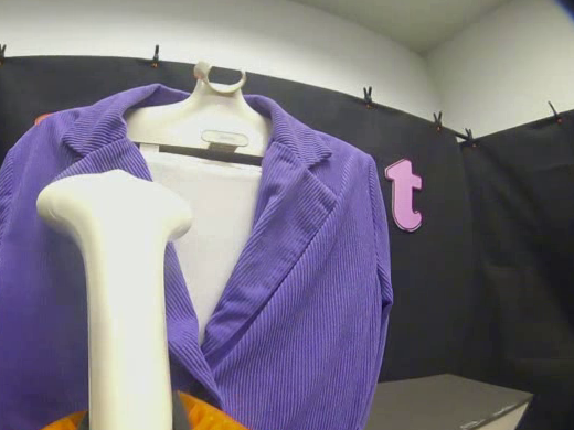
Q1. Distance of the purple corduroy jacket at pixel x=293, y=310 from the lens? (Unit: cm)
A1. 32

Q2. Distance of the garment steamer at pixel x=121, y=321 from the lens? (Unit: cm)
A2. 11

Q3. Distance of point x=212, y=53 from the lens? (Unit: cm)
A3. 169

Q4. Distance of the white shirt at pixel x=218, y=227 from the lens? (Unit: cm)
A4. 33

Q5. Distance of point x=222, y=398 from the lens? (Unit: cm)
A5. 25

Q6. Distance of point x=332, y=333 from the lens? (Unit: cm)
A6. 33

